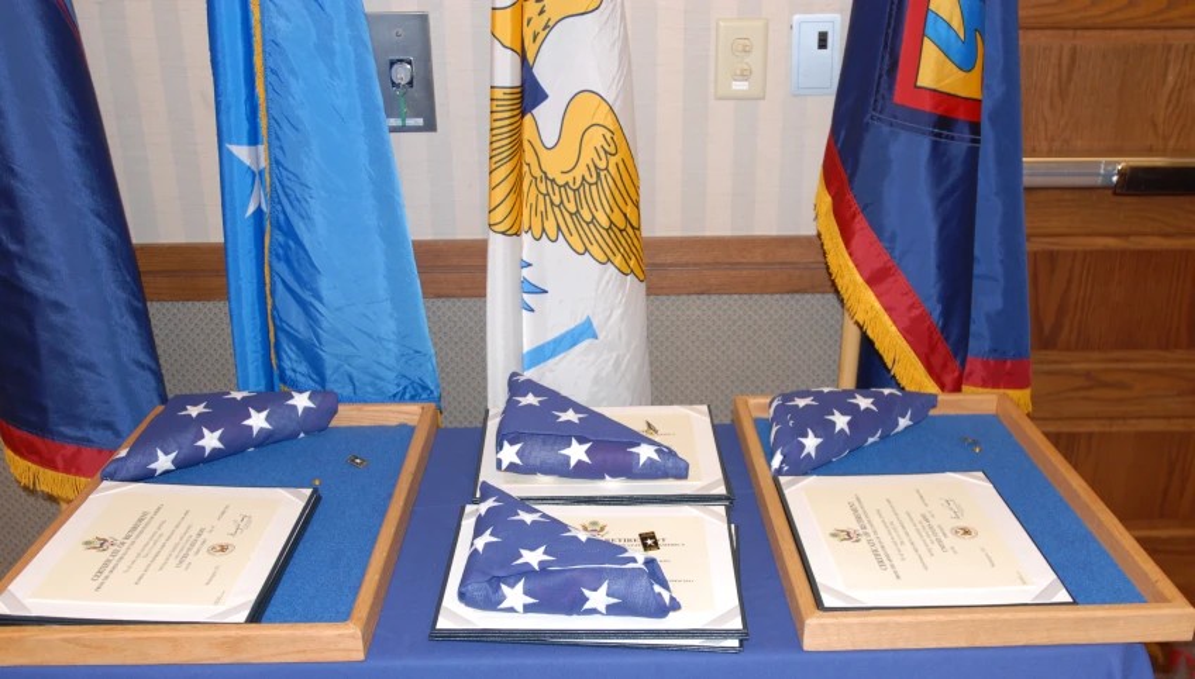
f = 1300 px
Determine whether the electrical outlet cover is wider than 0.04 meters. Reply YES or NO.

YES

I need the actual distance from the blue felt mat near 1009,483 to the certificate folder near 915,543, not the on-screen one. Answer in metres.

Around 0.17 meters

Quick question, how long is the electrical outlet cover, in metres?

Around 0.10 meters

